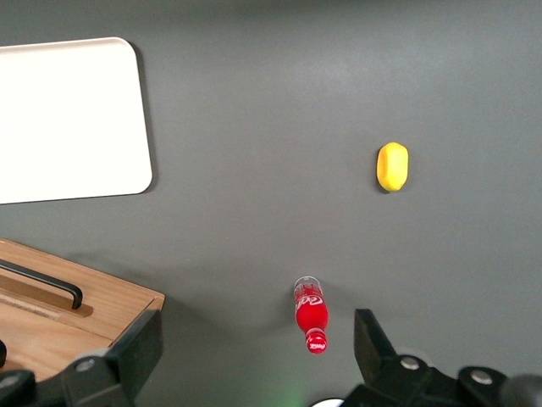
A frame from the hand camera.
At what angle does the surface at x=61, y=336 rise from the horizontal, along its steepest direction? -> 81 deg
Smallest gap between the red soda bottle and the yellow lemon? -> 20 cm
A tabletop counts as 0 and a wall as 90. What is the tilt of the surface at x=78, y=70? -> 2 deg
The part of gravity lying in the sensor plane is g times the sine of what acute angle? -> 9 deg
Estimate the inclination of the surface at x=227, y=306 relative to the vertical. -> 90 deg
